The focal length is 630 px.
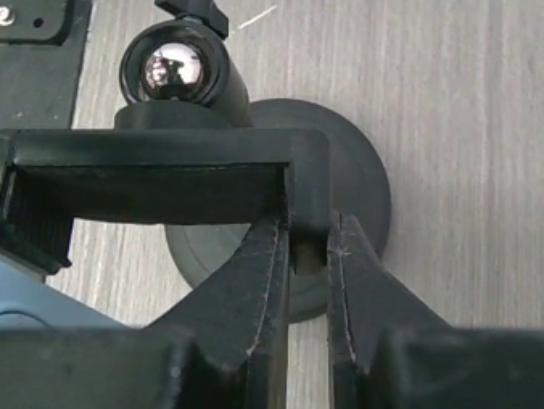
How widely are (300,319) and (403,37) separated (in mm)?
154

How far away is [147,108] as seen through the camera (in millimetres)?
132

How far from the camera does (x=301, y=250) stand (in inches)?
5.00

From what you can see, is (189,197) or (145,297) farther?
(145,297)

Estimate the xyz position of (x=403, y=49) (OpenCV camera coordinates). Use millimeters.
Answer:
(69, -82, 323)

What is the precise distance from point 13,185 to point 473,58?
0.25m

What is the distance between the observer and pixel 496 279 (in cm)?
29.6

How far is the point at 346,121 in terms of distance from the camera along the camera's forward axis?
0.31 metres

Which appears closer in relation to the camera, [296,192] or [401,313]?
[401,313]

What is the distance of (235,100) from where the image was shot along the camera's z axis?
0.505 ft

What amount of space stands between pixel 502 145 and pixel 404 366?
0.955 feet

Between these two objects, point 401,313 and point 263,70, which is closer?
point 401,313

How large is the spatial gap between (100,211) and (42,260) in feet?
0.05

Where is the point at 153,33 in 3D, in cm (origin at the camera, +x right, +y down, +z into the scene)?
(-2.8, -4.1, 15.0)

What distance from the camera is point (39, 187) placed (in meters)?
0.14

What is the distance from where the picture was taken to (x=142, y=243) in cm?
33.8

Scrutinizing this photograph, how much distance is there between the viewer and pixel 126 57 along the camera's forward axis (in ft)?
0.49

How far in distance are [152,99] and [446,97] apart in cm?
20.8

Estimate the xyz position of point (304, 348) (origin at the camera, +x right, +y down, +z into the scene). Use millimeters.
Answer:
(16, 69, 312)

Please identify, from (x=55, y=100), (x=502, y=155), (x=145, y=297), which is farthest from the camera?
(x=55, y=100)

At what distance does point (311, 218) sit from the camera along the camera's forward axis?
123 mm

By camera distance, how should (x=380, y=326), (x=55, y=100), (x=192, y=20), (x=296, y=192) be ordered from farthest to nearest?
(x=55, y=100) → (x=192, y=20) → (x=296, y=192) → (x=380, y=326)
